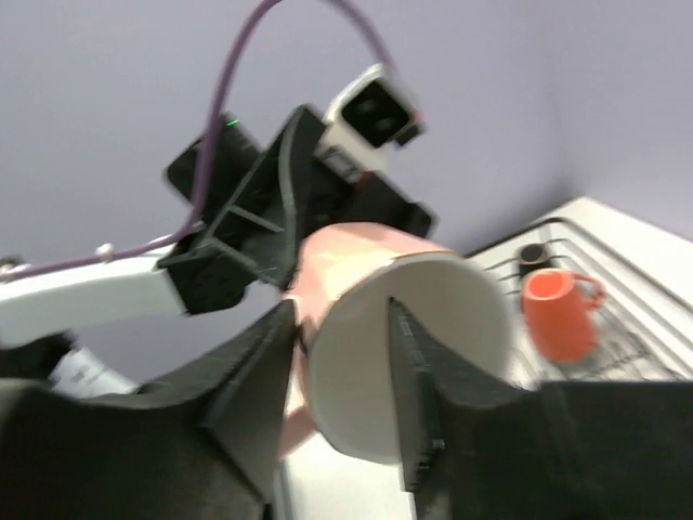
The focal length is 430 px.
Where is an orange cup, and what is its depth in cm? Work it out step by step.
Position in the image: (561, 329)
Opposite edges: (551, 359), (567, 270)
Apparent size = √((567 - 551)² + (359 - 270)²) = 90 px
Real size ≈ 11.9 cm
Distance = focal length · real size / apparent size = 430 · 11.9 / 90 = 56.9 cm
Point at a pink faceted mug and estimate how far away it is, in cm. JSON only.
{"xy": [357, 264], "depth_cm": 14.9}
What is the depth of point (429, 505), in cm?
7.5
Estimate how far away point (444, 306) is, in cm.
16.5
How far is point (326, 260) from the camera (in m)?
0.167
